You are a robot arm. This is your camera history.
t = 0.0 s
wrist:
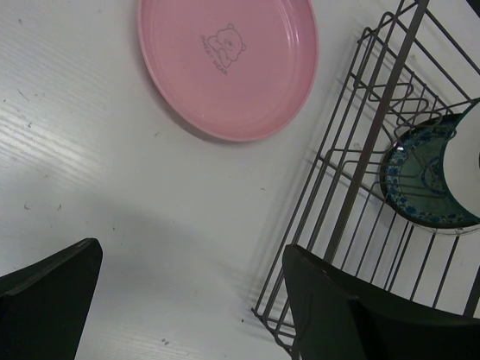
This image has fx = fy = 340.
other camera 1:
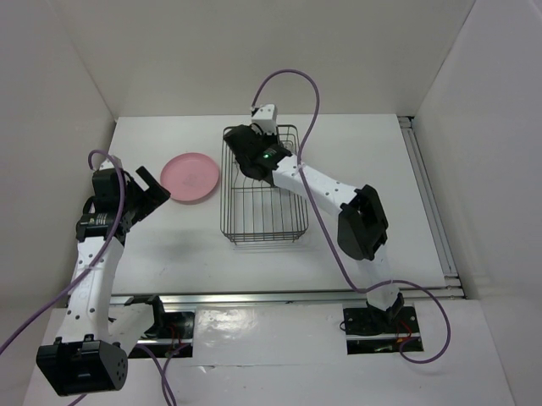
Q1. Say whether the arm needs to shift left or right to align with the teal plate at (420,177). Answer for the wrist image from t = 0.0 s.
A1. right

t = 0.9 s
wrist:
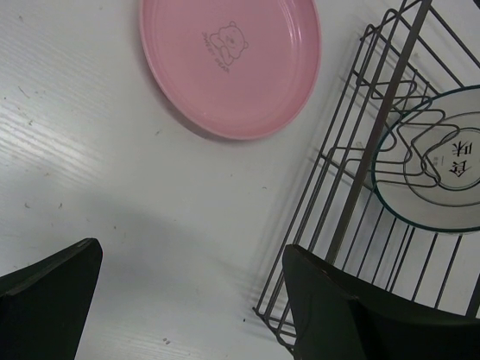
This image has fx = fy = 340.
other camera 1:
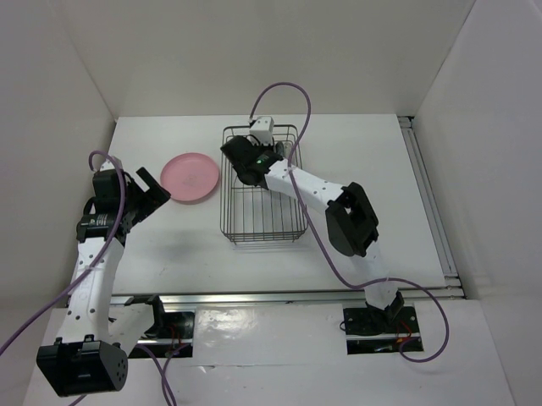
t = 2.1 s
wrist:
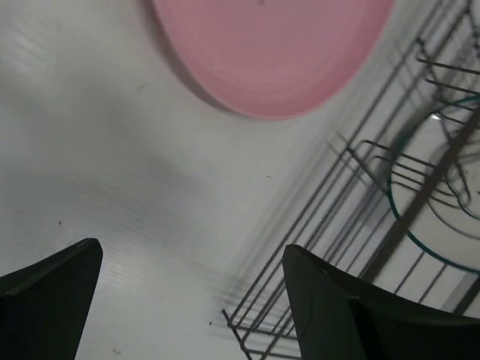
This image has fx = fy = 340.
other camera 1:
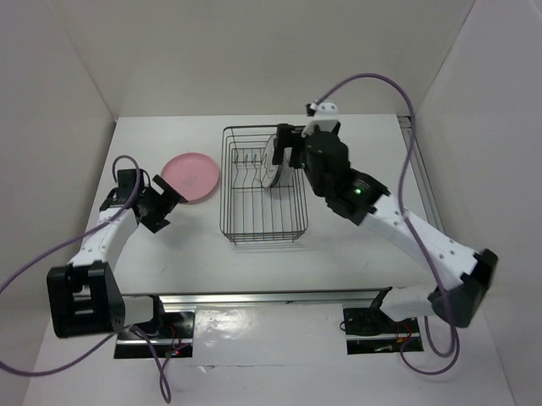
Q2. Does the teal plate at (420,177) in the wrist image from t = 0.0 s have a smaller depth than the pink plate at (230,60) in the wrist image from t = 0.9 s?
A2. No.

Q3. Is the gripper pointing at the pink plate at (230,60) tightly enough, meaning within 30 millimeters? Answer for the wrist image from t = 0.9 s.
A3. No.

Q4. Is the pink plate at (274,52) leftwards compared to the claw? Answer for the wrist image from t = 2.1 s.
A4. No.

